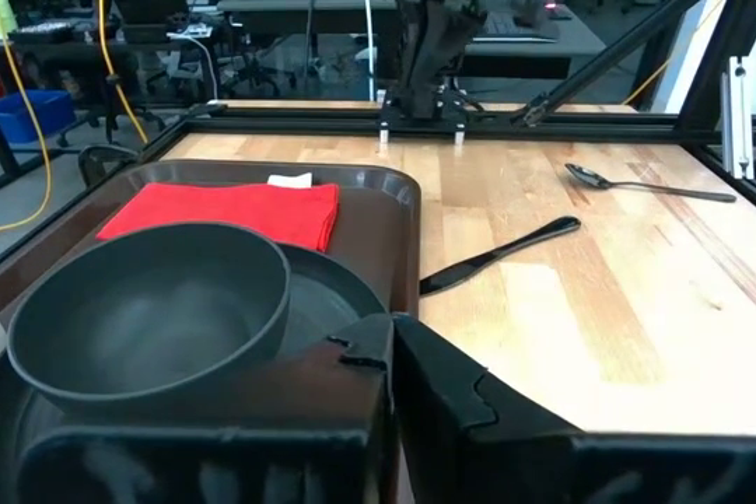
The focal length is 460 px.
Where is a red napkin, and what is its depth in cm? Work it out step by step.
Location: (291, 214)
Edges: (115, 216), (335, 218)
Apparent size = √((335 − 115)² + (218 − 216)²) = 220 px
True size ≈ 22.8 cm
Distance = focal length × true size ÷ apparent size = 460 × 22.8 ÷ 220 = 47.7 cm
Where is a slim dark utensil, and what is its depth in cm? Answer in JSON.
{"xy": [462, 270], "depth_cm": 39.7}
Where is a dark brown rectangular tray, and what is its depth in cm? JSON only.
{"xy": [375, 240], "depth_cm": 44.0}
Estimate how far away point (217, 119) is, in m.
0.719
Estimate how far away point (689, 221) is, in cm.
45.7
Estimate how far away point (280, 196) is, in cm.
48.6
